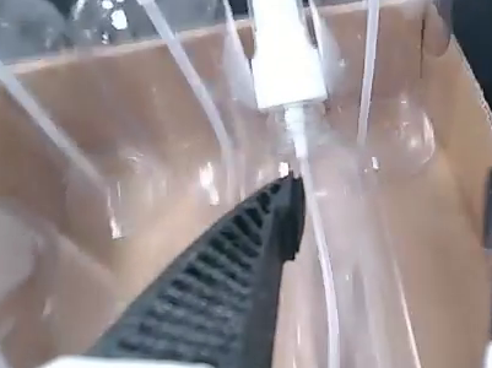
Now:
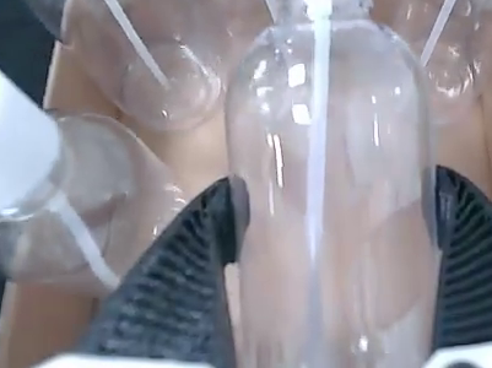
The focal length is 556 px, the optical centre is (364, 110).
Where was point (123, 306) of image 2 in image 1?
on the gripper
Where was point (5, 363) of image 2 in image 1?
out of view
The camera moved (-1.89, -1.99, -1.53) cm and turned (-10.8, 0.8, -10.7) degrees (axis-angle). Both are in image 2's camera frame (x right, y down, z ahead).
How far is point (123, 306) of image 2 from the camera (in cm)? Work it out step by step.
Same point in image 1: it moves with the camera, so can't triangulate
Depth ≈ 8.9 cm
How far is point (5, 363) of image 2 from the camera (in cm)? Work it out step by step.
Same point in image 1: out of view, so can't triangulate
Depth ≈ 15.0 cm
